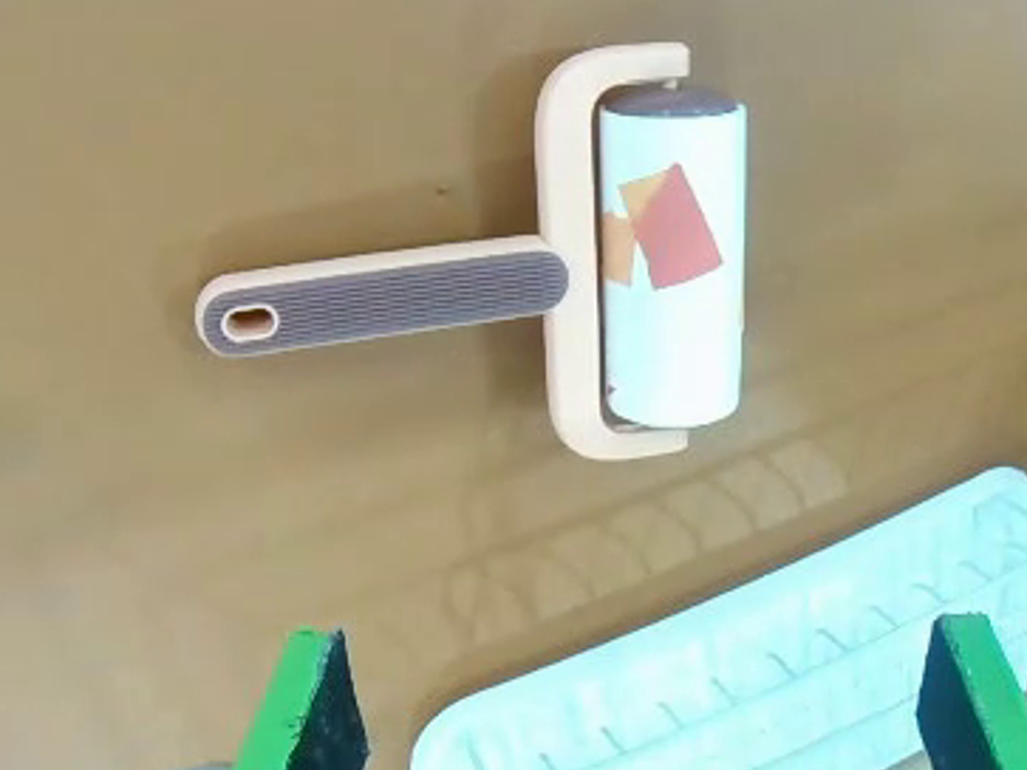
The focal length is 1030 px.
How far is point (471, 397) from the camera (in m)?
0.341
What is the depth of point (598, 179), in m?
0.310
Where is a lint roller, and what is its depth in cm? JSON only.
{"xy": [632, 264], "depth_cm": 30.9}
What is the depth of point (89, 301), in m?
0.278
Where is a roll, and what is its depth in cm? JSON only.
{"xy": [669, 142], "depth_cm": 29.0}
